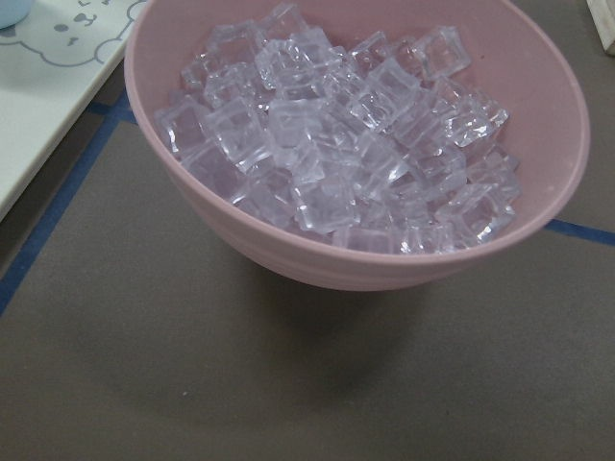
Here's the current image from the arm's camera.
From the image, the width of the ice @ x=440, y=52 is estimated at 1.0 inches.
